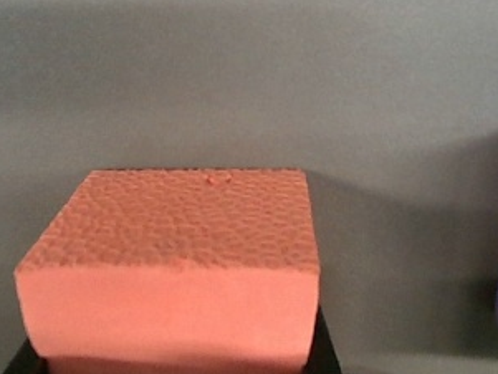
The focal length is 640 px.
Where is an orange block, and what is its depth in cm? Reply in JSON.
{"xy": [167, 287], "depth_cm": 12.0}
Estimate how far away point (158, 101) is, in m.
0.174
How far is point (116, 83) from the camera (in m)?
0.174
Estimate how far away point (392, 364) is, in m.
0.185
